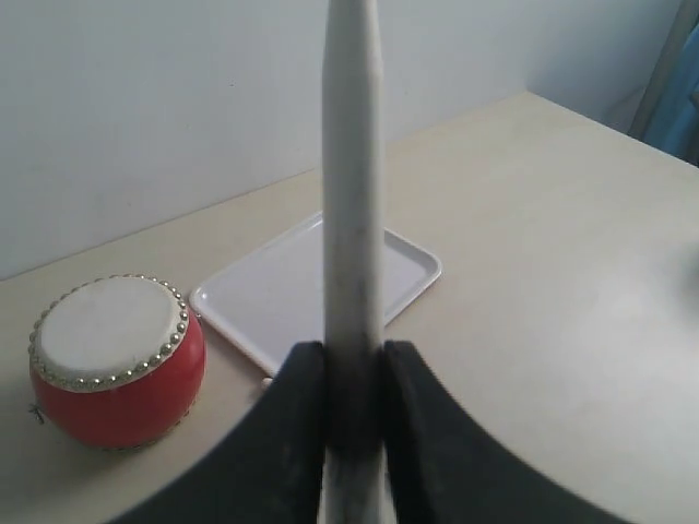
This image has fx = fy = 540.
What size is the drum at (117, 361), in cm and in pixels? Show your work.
Physical size ~ 14.6 cm
Opposite edges: (97, 280), (139, 445)
Size in pixels = sqrt((139 - 97)**2 + (445 - 280)**2) = 170 px
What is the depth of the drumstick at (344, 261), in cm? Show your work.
Physical size ~ 1.2 cm
Opposite edges: (324, 261), (380, 261)
Size in pixels = 380 - 324 = 56 px
Distance = focal length * physical size / size in pixels = 540 * 1.2 / 56 = 11.6 cm
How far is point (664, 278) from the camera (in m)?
0.663
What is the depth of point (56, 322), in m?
0.444
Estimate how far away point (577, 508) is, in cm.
6.1
